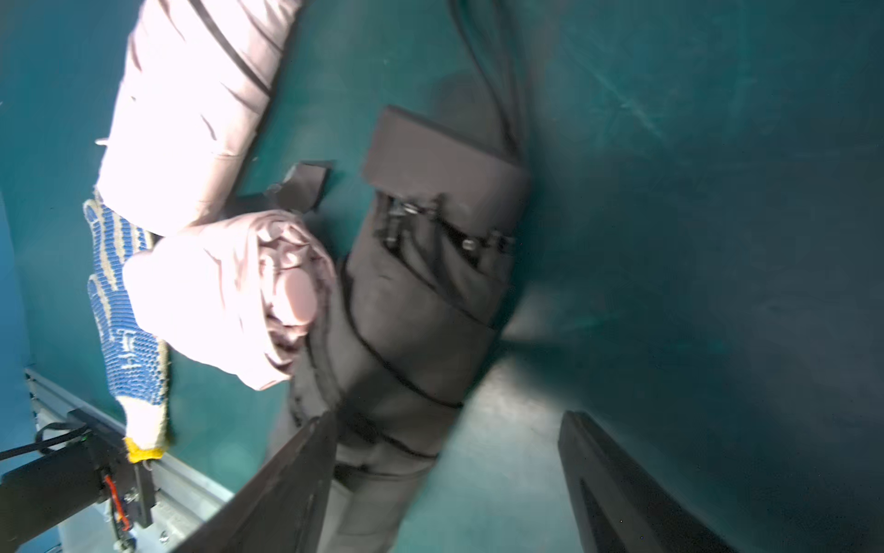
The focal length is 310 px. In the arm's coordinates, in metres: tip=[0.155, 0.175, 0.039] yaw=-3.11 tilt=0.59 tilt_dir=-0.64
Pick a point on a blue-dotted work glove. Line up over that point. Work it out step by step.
Blue-dotted work glove: at (136, 354)
Spot straight below the gripper: (464, 412)
Error right in the image ≈ -0.319 m
Error up in the image ≈ -0.043 m, after correcting for the viewing angle (in raw pixels, the point is above the landing spot)
Image right, in the arm's axes = (cos(yaw), sin(yaw)) = (cos(-3.11), sin(-3.11)) = (-1.000, -0.032)
Image up, in the arm's axes = (-sin(yaw), cos(yaw)) = (0.032, -1.000)
Move = error right × image right + error up × image up = -0.319 × (-1.000, -0.032) + (-0.043) × (0.032, -1.000) = (0.318, 0.053) m
Target = tip + move = (0.155, 0.175) + (0.318, 0.053) = (0.473, 0.228) m
Distance to move = √(0.318² + 0.053²) = 0.322 m
Already lined up (within 0.02 m)? 0.322 ≥ 0.02, so no
